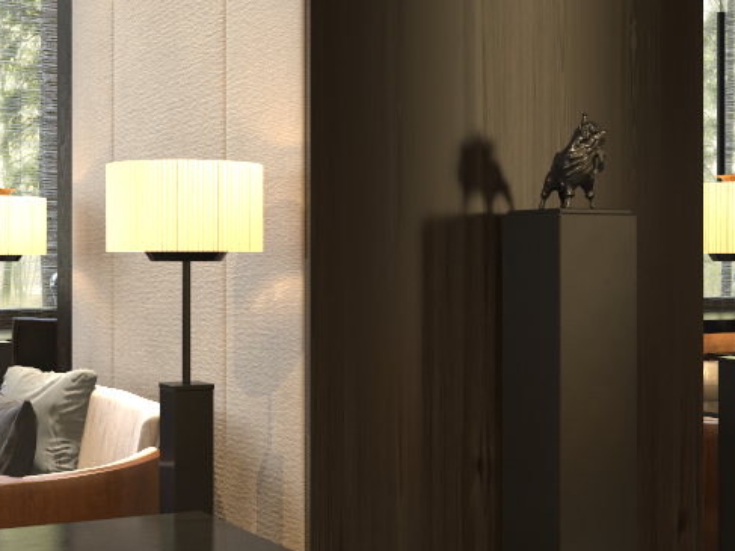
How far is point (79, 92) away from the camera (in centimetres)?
489

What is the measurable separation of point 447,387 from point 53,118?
18.2 feet

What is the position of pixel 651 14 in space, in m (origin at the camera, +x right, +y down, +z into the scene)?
(0.79, -0.73, 3.74)

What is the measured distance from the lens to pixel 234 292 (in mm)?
3670

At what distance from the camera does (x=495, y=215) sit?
11.4ft

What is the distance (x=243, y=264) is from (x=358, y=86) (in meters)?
0.63

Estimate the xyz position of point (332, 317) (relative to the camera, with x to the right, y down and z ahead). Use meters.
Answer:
(-0.09, 0.10, 3.25)

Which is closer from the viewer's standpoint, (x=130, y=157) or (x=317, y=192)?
(x=317, y=192)

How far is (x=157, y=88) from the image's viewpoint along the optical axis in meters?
4.18

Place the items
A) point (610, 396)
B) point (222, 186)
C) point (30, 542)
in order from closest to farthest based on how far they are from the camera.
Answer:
1. point (30, 542)
2. point (222, 186)
3. point (610, 396)

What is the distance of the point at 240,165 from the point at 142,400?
1.06m

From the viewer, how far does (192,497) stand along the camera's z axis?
124 inches

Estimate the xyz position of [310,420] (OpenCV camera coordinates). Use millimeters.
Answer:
(-139, 349, 3224)

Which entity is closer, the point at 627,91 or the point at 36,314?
the point at 627,91

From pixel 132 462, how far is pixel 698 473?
5.26 ft

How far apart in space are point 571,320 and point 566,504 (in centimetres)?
44

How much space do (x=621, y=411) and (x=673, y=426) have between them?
533mm

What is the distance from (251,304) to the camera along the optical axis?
11.7ft

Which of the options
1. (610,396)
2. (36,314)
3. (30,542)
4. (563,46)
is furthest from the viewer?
(36,314)

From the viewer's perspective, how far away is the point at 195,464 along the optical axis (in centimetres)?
316

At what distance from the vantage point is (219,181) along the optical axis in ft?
9.97

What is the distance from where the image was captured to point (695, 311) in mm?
3829

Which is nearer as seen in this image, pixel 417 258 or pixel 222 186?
pixel 222 186
